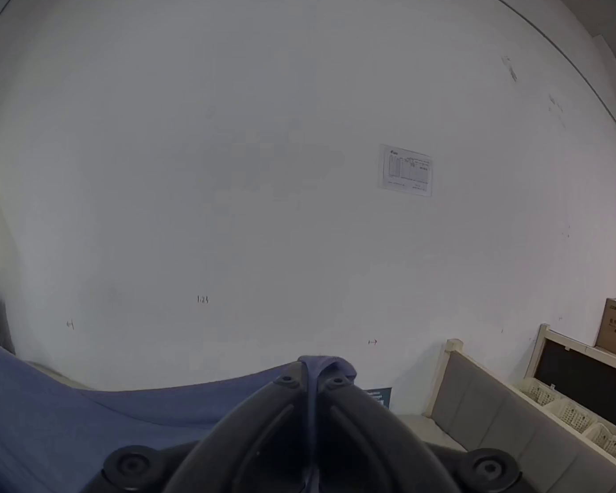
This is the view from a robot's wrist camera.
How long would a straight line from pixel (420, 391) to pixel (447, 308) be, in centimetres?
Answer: 39.1 cm
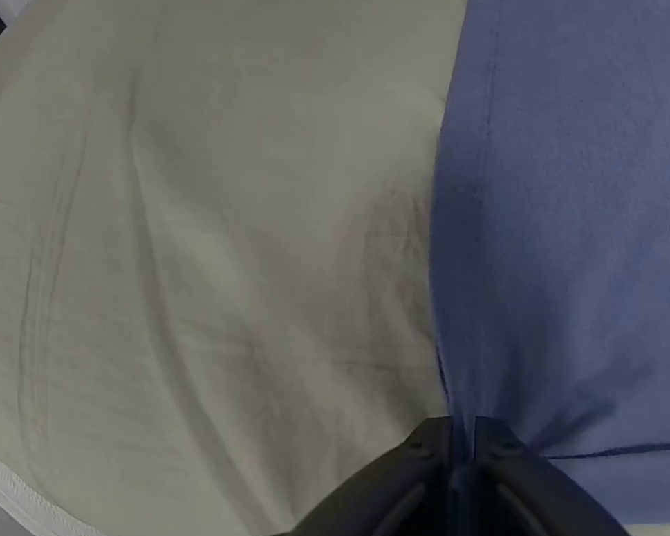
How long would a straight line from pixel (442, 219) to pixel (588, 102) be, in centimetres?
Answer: 9.9 cm
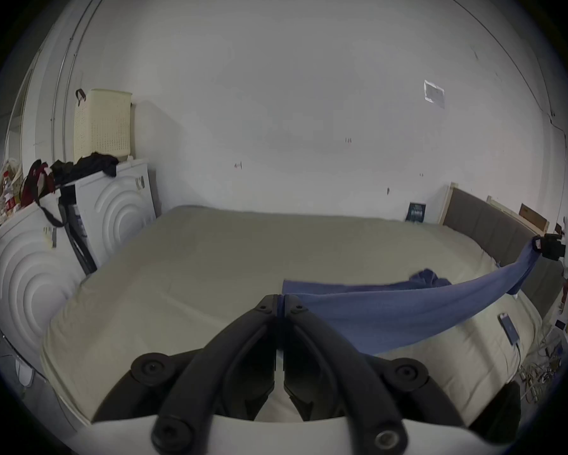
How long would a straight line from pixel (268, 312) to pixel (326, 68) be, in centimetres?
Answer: 118.4 cm
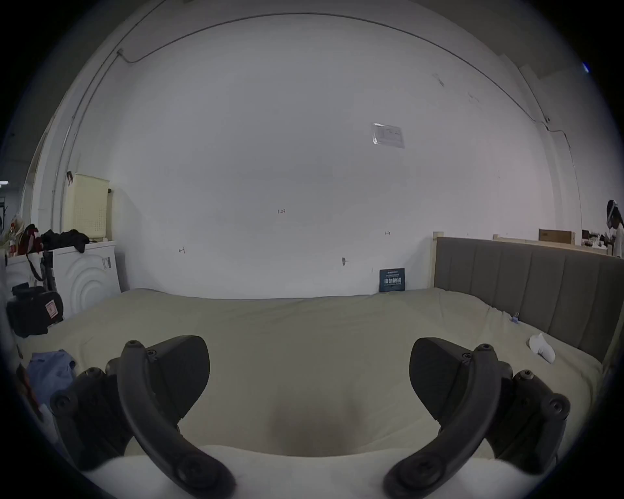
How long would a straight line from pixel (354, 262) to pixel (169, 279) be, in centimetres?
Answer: 118.4 cm
